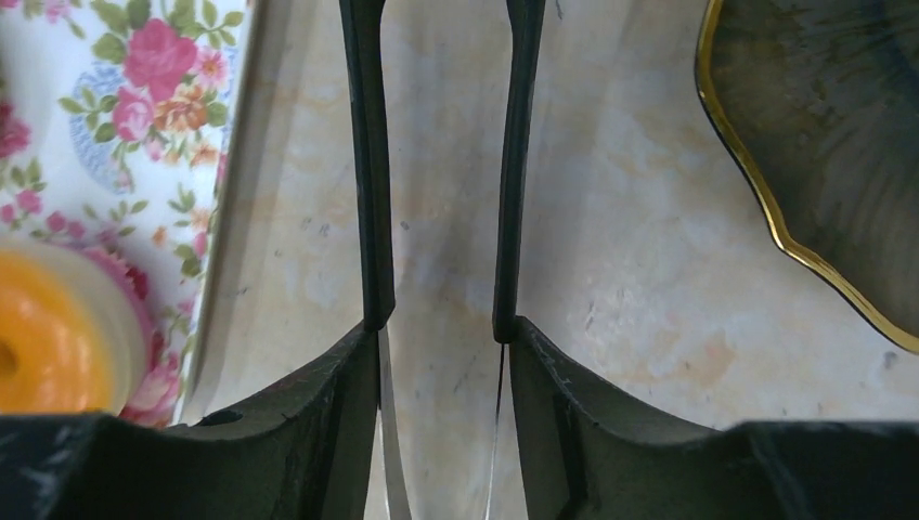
the floral tray near x=123, y=67 from gripper fingertips = 14 cm.
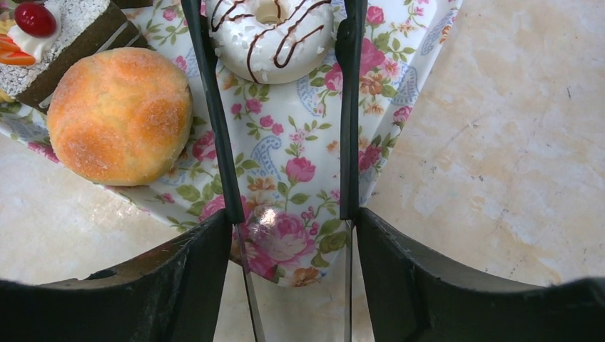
the orange sugared bun near x=120, y=117 from gripper fingertips = 9 cm.
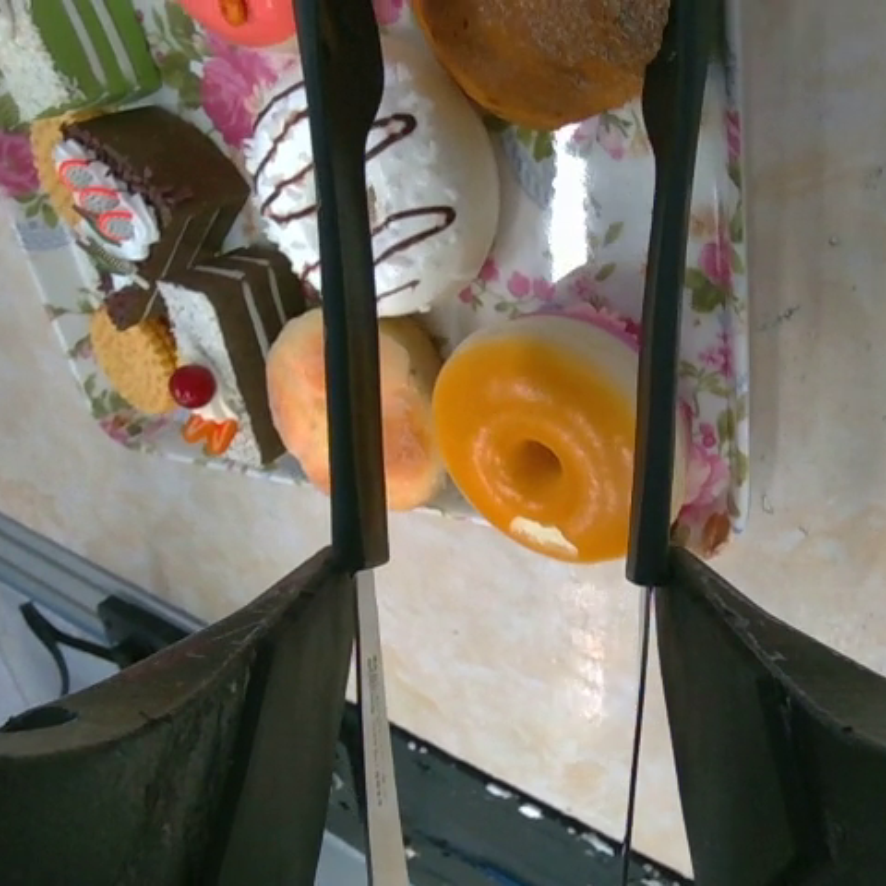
the brown oval pastry near x=547, y=59 from gripper fingertips = 10 cm.
